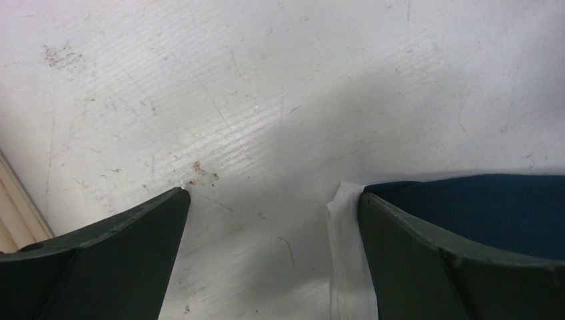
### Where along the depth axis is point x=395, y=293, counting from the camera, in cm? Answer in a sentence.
Along the camera's viewing axis, point x=395, y=293 is 9.8 centimeters out.

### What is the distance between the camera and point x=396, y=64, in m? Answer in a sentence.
Seen from the camera, point x=396, y=64 lies at a depth of 0.152 meters.

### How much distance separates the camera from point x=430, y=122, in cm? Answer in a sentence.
The distance between the lens and point x=430, y=122 is 15.3 centimeters.

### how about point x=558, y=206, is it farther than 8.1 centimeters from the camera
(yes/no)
Yes.

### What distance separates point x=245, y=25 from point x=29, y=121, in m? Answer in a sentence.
Point x=29, y=121 lies at a distance from point x=245, y=25 of about 0.126 meters.

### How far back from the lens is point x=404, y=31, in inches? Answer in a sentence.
Relative to the camera, point x=404, y=31 sits at a depth of 5.9 inches.

